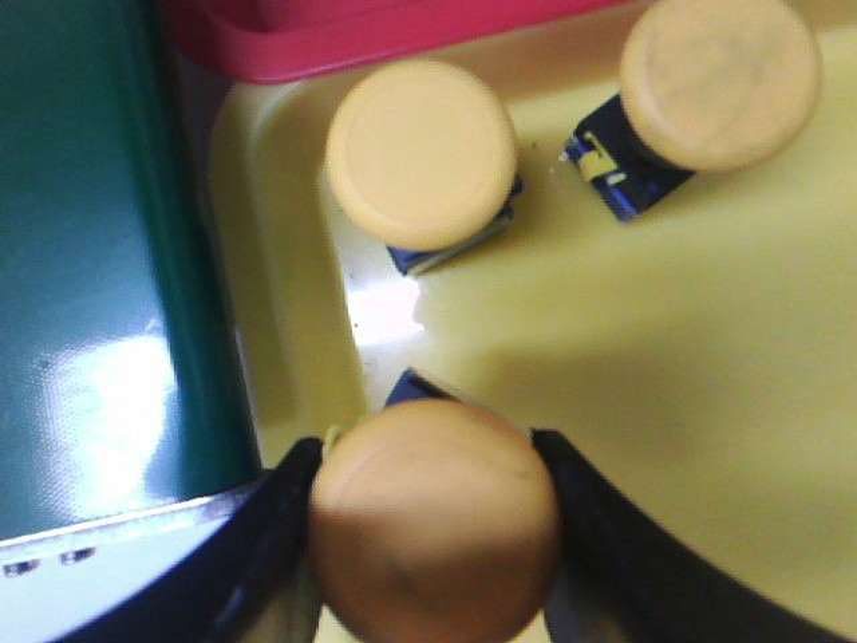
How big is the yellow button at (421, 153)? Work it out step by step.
Real size ≈ 3.7 cm
Opposite edges: (355, 221), (488, 87)
Size in pixels = √((488 − 355)² + (221 − 87)²) = 189 px
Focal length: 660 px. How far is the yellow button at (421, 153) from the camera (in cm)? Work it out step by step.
Depth = focal length × real size / size in pixels = 660 × 3.7 / 189 = 12.9 cm
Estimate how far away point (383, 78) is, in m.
0.132
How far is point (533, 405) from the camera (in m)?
0.205
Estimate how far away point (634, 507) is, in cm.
8.8
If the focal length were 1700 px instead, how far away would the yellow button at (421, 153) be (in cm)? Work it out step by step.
Depth = focal length × real size / size in pixels = 1700 × 3.7 / 189 = 33.3 cm
